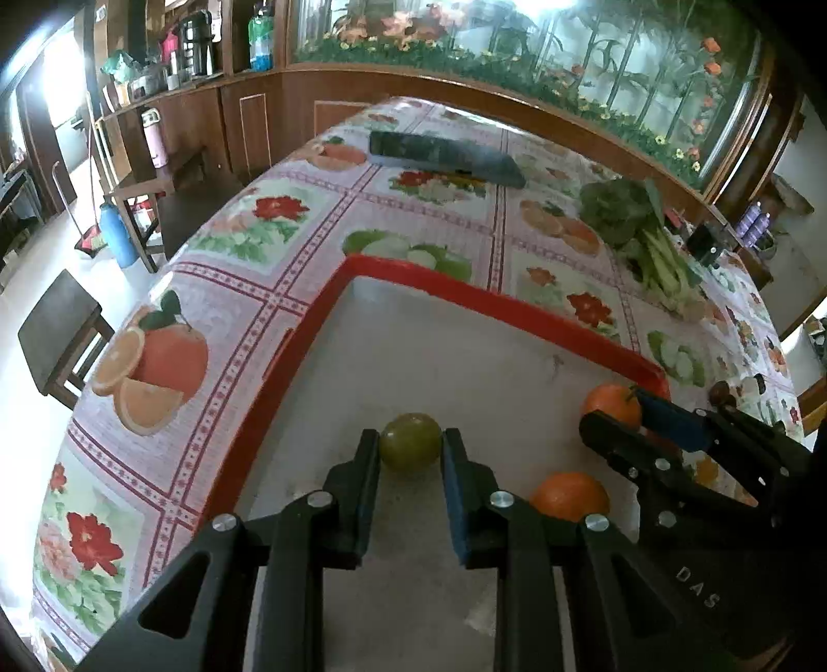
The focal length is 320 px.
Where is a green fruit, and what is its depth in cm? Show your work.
Location: (411, 442)
Edges: (410, 413), (410, 472)
Size in the image = 472 - 413 = 59 px
Actual size: about 2.2 cm
Distance = focal length * actual size / size in the image = 320 * 2.2 / 59 = 11.9 cm
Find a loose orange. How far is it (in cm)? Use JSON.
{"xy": [570, 495], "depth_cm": 10.7}
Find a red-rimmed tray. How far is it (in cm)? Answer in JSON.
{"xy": [310, 331], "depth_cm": 13.9}
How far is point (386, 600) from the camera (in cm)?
10.0
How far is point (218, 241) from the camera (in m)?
0.17
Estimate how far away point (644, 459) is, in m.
0.09
